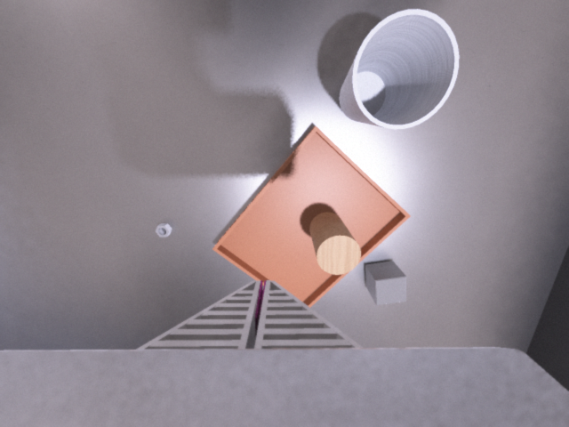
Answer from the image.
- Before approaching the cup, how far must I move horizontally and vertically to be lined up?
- 4.7 inches to the right and 5.2 inches up, then it's aligned.
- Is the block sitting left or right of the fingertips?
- Right!
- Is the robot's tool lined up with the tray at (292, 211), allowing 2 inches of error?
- Yes
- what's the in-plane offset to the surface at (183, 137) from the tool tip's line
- It needs 4.3 inches to the left and 2.9 inches up.
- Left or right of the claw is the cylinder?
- Confirmed: right.
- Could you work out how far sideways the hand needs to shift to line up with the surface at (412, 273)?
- Should be 7.7 inches to the right.
